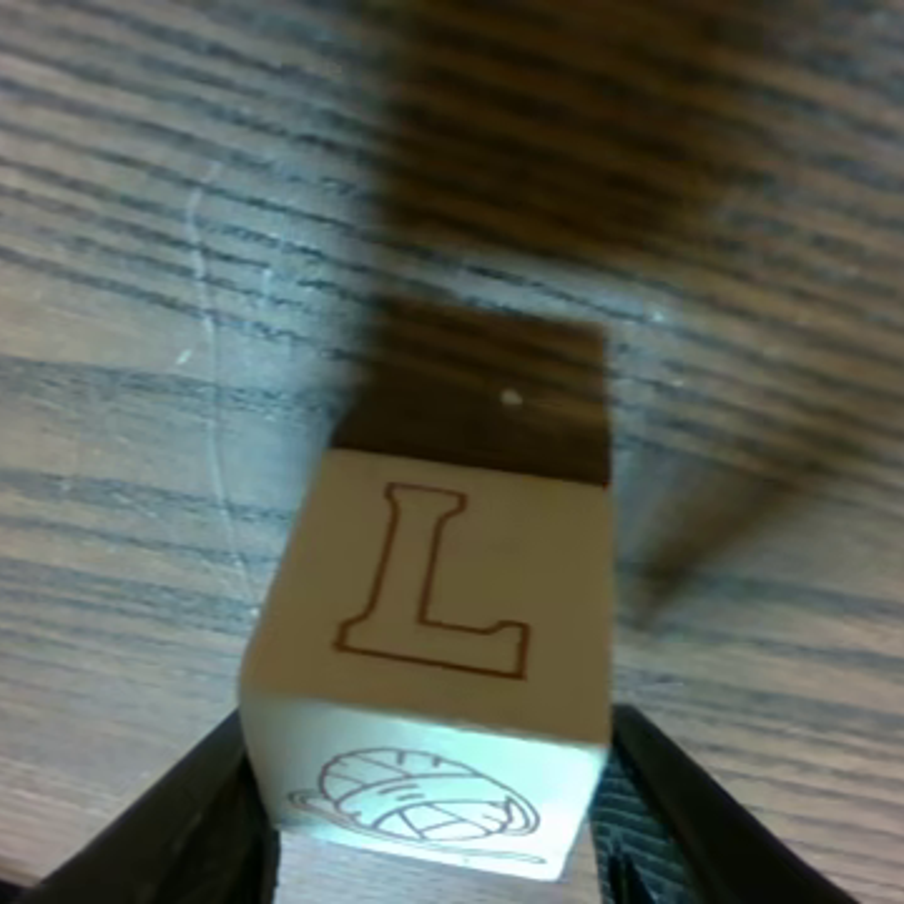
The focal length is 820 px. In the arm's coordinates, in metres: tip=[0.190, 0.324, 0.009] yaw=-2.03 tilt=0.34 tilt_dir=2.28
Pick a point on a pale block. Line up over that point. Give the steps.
Pale block: pixel (428, 654)
Spot straight below the gripper: (432, 747)
Error right in the picture ≈ 0.001 m
Error up in the picture ≈ 0.027 m
Picture right, in the arm's axes = (cos(yaw), sin(yaw)) = (cos(-2.03), sin(-2.03)) = (-0.443, -0.896)
Picture up, in the arm's axes = (-sin(yaw), cos(yaw)) = (0.896, -0.443)
Move = error right × picture right + error up × picture up = 0.001 × (-0.443, -0.896) + 0.027 × (0.896, -0.443) = (0.024, -0.013) m
Goal = tip + move = (0.190, 0.324) + (0.024, -0.013) = (0.214, 0.311) m
Distance to move = √(0.024² + (-0.013)²) = 0.027 m
Lined up before the move (within 0.02 m)? 0.027 ≥ 0.02, so no
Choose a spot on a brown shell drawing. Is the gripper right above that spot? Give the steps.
Brown shell drawing: pixel (400, 794)
Spot straight below the gripper: (432, 747)
Error right in the picture ≈ -0.001 m
Error up in the picture ≈ 0.014 m (measured in the arm's xy plane; from this camera angle, the point appears below the landing spot)
Picture right, in the arm's axes = (cos(yaw), sin(yaw)) = (cos(-2.03), sin(-2.03)) = (-0.443, -0.896)
Picture up, in the arm's axes = (-sin(yaw), cos(yaw)) = (0.896, -0.443)
Move = error right × picture right + error up × picture up = -0.001 × (-0.443, -0.896) + 0.014 × (0.896, -0.443) = (0.013, -0.005) m
Goal = tip + move = (0.190, 0.324) + (0.013, -0.005) = (0.203, 0.319) m
Distance to move = √(0.013² + (-0.005)²) = 0.014 m
Lined up (within 0.02 m)? 0.014 < 0.02, so yes
